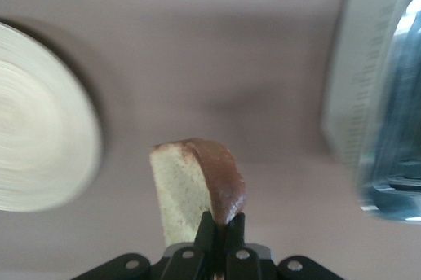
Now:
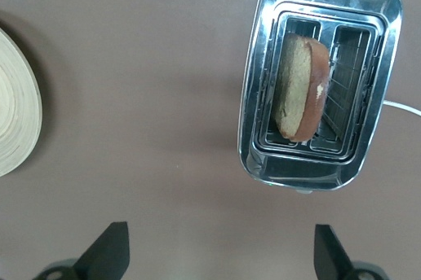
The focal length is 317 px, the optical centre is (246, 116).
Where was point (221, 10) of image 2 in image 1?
[299, 1]
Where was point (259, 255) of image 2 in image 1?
[334, 257]
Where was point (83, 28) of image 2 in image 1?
[134, 34]
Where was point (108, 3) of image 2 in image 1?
[163, 2]
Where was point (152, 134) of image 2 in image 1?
hidden
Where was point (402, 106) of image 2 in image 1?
out of view
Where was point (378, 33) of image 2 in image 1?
out of view
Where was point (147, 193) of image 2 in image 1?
hidden
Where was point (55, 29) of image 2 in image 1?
[100, 37]
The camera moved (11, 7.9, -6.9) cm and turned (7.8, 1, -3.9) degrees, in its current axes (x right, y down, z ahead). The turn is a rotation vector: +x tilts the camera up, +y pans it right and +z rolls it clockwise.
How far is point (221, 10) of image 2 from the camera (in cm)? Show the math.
Same point in image 1: (299, 1)
Lens distortion: small
Without the rotation = (299, 1) rotated by (-7.8, -1, 3.9) degrees = (297, 52)
Parallax in x = 297 - 221 = 76 px
Pixels from centre = 297 - 246 = 51 px
Depth = (focal length · move right - pixels from centre · move ahead) / parallax = (317 · 11 - 51 · (-6.9)) / 76 = (3487 - (-351.9)) / 76 = 3838.9 / 76 = 50.5 cm
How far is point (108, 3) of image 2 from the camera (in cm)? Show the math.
Same point in image 1: (163, 2)
Lens distortion: small
Without the rotation = (163, 2) rotated by (-7.8, -1, 3.9) degrees = (167, 43)
Parallax in x = 167 - 108 = 59 px
Pixels from centre = 167 - 246 = -79 px
Depth = (focal length · move right - pixels from centre · move ahead) / parallax = (317 · 11 - (-79) · (-6.9)) / 59 = (3487 - 545.1) / 59 = 2941.9 / 59 = 49.9 cm
